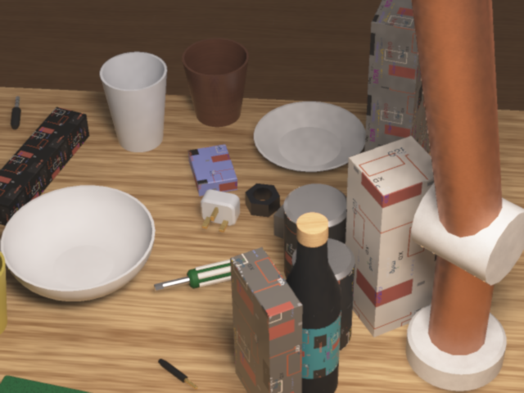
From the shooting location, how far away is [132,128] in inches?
60.23

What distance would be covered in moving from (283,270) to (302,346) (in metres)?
0.216

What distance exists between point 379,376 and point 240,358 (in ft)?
0.506

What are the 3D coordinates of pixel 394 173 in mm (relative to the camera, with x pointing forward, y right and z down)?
(1197, 134, -24)

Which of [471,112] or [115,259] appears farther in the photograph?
[115,259]

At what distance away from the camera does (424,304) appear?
1.317 m

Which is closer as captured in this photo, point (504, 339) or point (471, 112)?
point (471, 112)

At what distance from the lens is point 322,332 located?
1.173m

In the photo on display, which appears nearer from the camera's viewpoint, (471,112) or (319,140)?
(471,112)

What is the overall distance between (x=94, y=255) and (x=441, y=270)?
0.444 m

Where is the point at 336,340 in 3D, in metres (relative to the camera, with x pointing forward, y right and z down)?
(1.200, 0.076, 0.146)

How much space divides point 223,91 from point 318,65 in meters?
1.564

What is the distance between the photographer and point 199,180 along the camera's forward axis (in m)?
1.486

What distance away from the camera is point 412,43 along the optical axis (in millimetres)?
1277

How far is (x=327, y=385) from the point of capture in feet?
4.045

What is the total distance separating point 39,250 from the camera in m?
1.409

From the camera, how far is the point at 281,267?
4.581 ft
